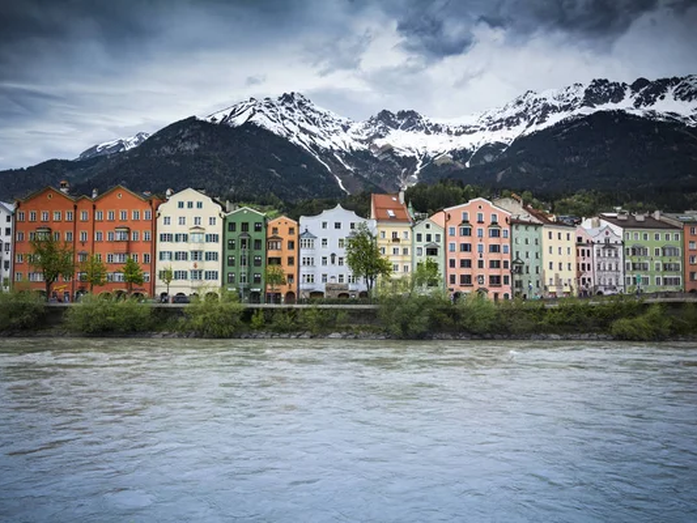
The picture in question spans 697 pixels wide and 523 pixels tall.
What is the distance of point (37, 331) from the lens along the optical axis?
206ft

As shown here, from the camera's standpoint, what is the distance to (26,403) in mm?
26263

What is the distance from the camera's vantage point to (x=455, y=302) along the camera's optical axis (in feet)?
224

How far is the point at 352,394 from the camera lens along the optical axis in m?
29.3

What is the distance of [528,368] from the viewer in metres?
39.3

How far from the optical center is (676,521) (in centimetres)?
1371

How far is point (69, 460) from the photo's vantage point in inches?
700

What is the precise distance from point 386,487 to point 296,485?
7.52 feet

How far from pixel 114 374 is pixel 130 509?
74.8 feet

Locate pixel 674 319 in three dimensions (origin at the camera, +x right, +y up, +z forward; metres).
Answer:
(33.66, -6.03, 64.96)

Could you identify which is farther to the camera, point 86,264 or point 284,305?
point 86,264

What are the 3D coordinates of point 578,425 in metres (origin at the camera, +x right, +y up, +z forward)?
(8.35, -5.96, 22.80)

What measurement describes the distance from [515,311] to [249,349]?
29657mm

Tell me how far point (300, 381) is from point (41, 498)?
62.6 feet

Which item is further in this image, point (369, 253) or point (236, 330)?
point (369, 253)

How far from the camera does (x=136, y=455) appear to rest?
18.5m

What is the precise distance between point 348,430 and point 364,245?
53.9 meters

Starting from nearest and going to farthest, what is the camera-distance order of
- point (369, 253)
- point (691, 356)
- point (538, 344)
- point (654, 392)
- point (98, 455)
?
point (98, 455) → point (654, 392) → point (691, 356) → point (538, 344) → point (369, 253)

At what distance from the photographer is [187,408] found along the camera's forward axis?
25584 millimetres

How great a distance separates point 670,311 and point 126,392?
5816cm

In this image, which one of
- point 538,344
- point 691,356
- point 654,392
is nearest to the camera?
point 654,392

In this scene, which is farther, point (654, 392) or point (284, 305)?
point (284, 305)

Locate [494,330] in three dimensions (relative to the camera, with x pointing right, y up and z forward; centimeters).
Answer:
(1492, -701, 6405)
